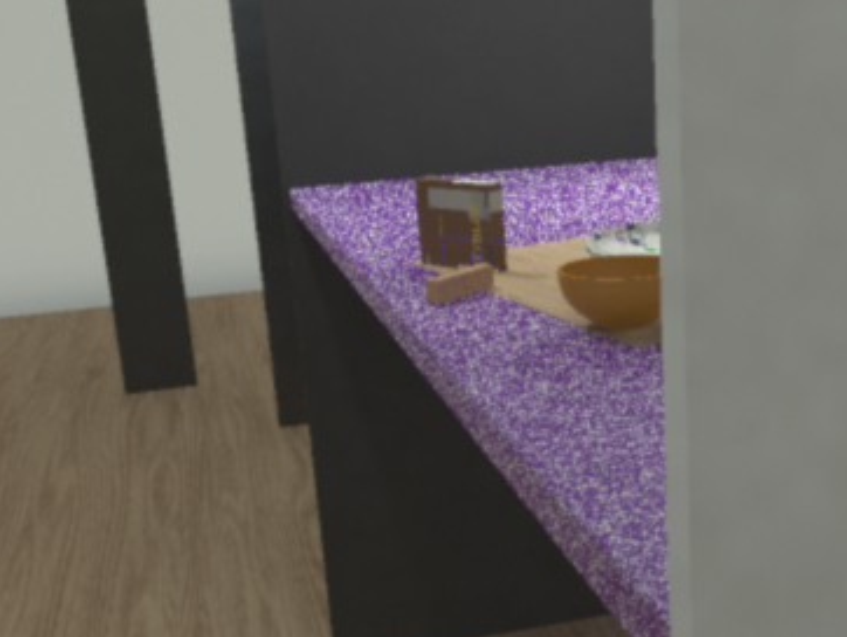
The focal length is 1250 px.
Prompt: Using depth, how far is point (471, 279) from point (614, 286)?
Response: Approx. 8.8 inches

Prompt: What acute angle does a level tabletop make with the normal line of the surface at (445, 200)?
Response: Approx. 0 deg

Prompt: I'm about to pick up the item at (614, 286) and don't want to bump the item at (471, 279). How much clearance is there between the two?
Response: Approx. 5.3 inches

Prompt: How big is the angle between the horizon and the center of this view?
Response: Approx. 12 deg

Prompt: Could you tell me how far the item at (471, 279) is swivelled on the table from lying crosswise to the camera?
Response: Approx. 50 deg

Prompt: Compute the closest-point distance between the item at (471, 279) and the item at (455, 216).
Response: Approx. 2.2 inches

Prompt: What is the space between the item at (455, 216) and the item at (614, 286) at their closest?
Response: Approx. 8.1 inches

